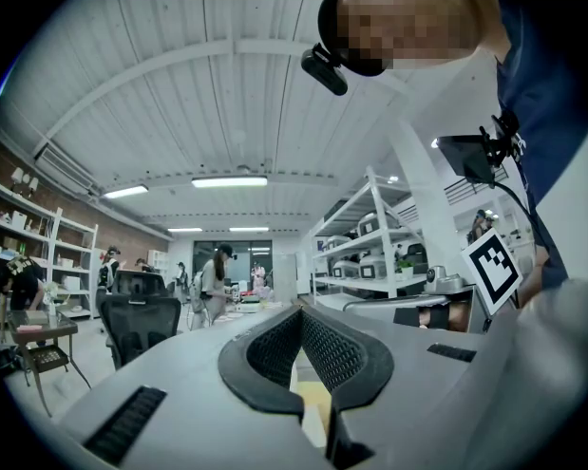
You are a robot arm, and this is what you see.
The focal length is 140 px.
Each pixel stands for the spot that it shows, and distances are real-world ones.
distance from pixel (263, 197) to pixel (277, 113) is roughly 209 cm
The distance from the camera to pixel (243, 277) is 508 cm.
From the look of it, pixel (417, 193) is 105 cm from the camera.
